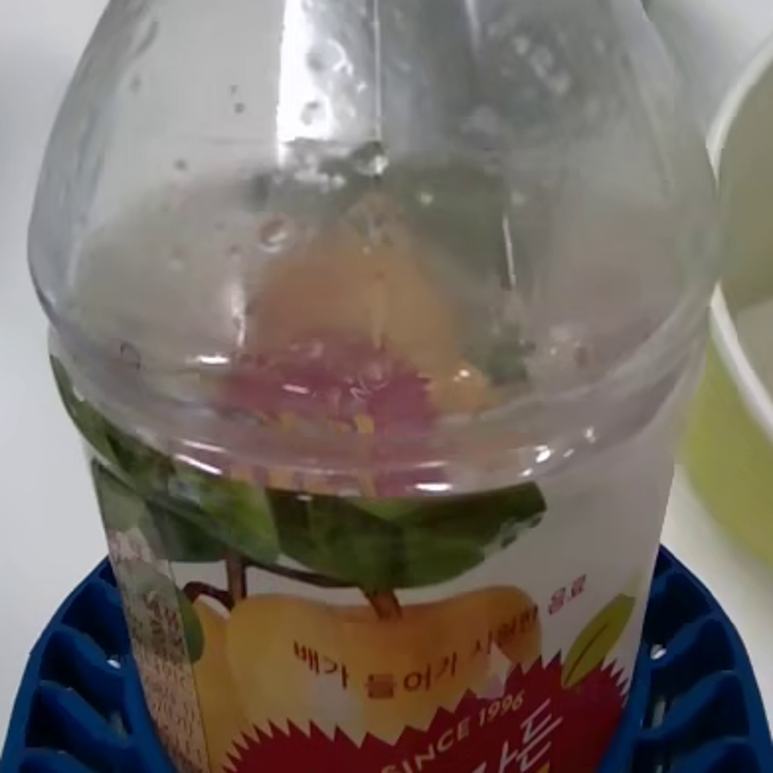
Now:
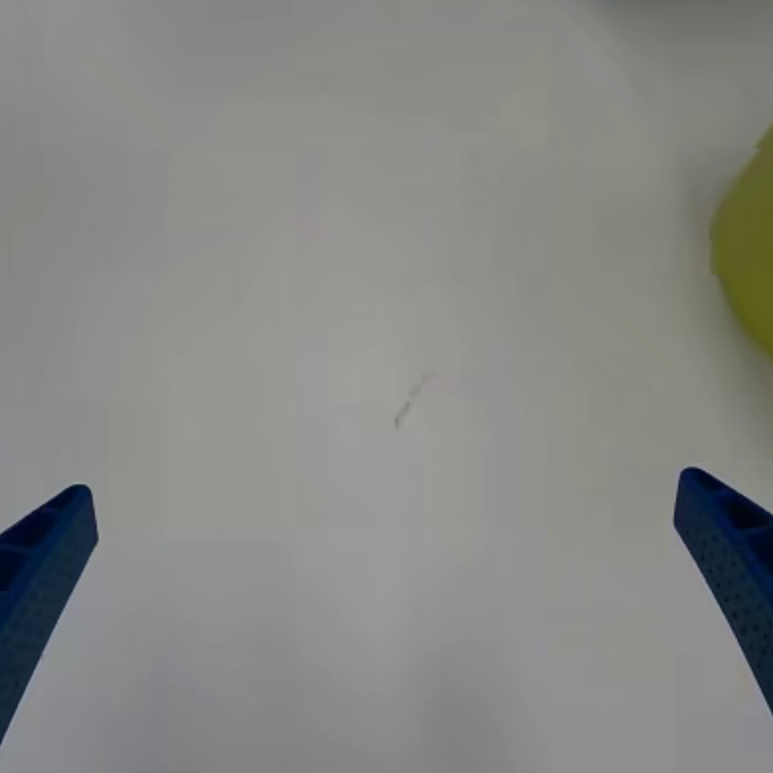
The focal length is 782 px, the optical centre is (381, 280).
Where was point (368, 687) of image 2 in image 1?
out of view
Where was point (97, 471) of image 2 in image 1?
out of view
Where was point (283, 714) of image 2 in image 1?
out of view
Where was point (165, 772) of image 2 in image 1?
out of view
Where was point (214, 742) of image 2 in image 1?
out of view
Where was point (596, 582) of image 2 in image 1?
out of view
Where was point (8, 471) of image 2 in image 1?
out of view
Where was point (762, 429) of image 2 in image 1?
out of view
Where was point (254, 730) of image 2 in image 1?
out of view
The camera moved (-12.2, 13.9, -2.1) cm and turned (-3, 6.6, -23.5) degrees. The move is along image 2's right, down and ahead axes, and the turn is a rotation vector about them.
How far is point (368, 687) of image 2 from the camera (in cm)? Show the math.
Same point in image 1: out of view, so can't triangulate
Estimated depth ≈ 34.4 cm
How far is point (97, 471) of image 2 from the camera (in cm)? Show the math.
Same point in image 1: out of view, so can't triangulate
Estimated depth ≈ 36.2 cm
